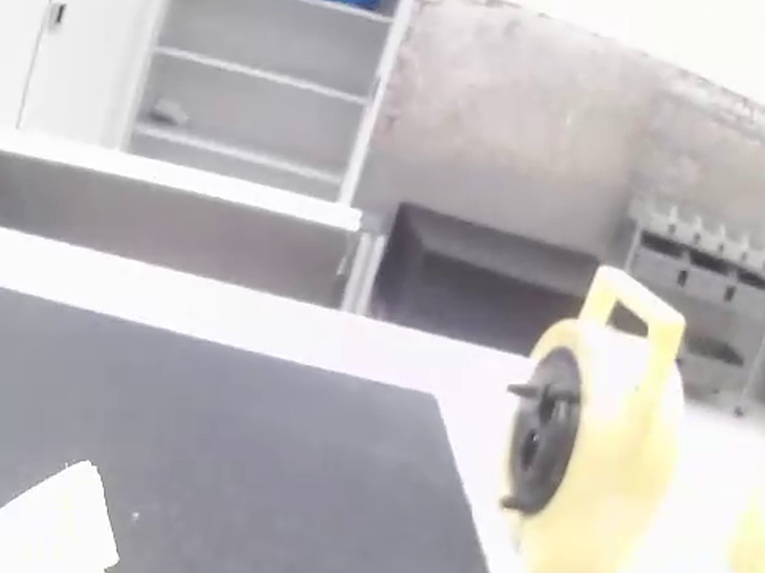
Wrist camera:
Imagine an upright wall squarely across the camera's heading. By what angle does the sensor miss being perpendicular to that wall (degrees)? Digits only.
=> 77
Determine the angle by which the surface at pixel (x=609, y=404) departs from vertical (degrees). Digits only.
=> 32
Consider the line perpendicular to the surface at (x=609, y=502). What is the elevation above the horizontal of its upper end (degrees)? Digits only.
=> 5
